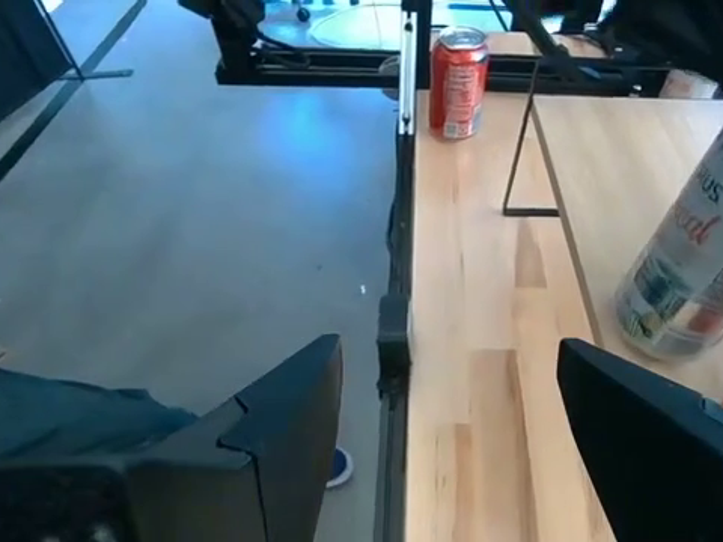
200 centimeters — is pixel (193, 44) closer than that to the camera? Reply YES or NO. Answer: NO
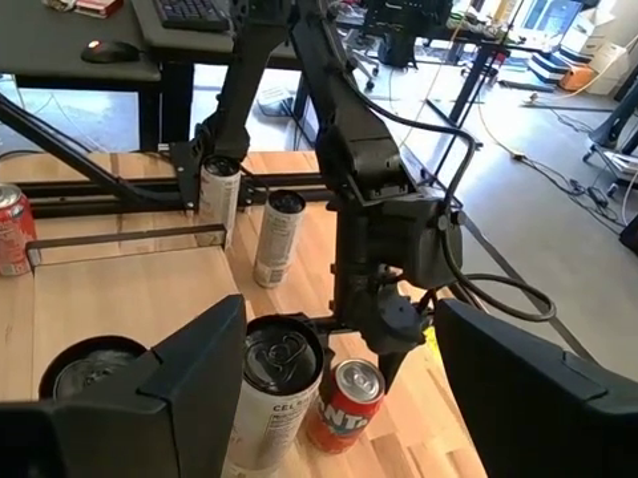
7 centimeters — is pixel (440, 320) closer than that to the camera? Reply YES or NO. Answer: NO
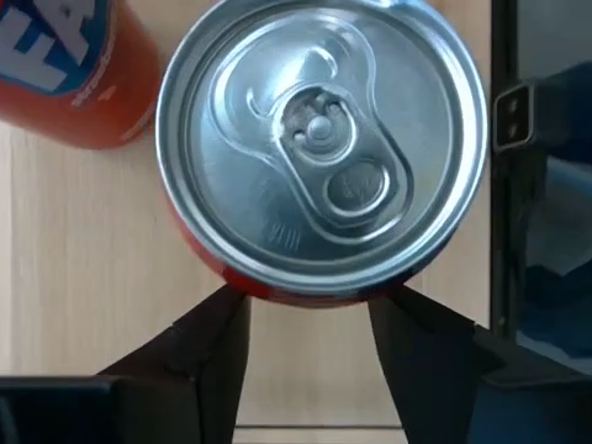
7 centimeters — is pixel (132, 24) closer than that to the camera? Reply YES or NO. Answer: NO
